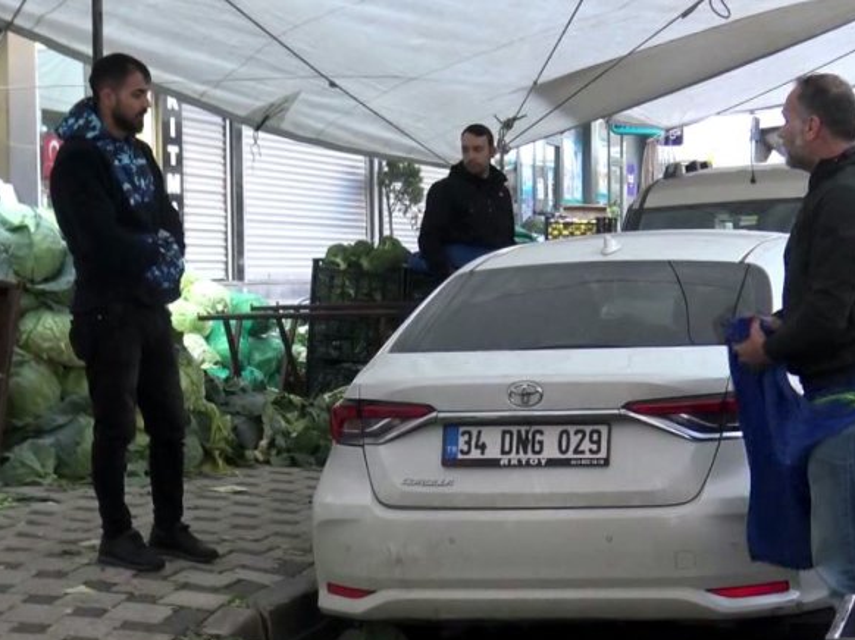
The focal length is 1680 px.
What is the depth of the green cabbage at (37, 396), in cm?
907.8
